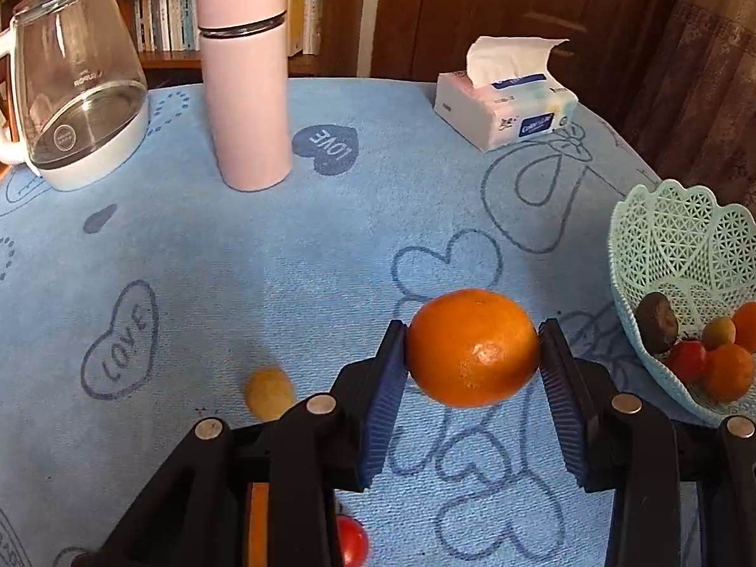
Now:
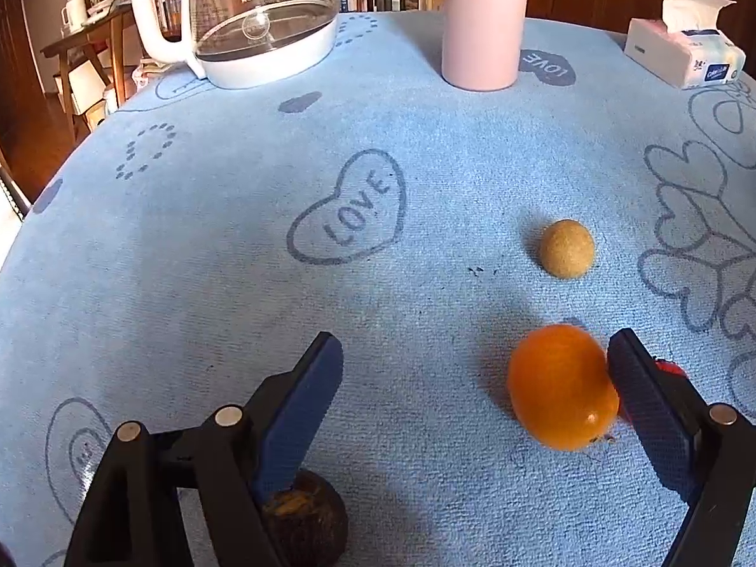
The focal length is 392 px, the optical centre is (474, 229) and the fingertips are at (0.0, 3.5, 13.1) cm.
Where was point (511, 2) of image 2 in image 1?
[267, 98]
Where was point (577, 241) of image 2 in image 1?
[278, 386]
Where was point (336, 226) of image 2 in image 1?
[110, 363]
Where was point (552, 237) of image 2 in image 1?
[256, 381]
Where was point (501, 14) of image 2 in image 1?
[259, 113]
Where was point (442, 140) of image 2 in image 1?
[191, 268]
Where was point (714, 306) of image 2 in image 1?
[432, 445]
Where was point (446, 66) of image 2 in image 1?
[222, 165]
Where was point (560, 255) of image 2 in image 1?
[263, 398]
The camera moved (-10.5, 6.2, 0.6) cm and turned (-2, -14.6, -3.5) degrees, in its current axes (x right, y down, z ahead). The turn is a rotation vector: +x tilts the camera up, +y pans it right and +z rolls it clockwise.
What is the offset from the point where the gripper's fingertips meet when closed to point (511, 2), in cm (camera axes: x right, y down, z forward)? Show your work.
In image 1: (267, 98)
Lens distortion: too large to triangulate
Depth by eye ≈ 24.9 cm
Right of the camera ≈ 2.7 cm
Down from the camera ≈ -16.4 cm
From the fingertips = (right, down, depth) − fingertips = (2.7, -16.4, 24.9) − (0.0, 3.5, 13.1) = (2.7, -19.9, 11.8) cm
If I closed now, would that point be between the fingertips? no
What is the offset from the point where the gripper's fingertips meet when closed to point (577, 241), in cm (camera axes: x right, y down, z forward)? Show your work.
In image 1: (278, 386)
Lens distortion: too large to triangulate
Depth by eye ≈ 16.6 cm
Right of the camera ≈ 4.5 cm
Down from the camera ≈ 0.6 cm
From the fingertips = (right, down, depth) − fingertips = (4.5, 0.6, 16.6) − (0.0, 3.5, 13.1) = (4.5, -2.9, 3.5) cm
If I closed now, would that point be between the fingertips? no
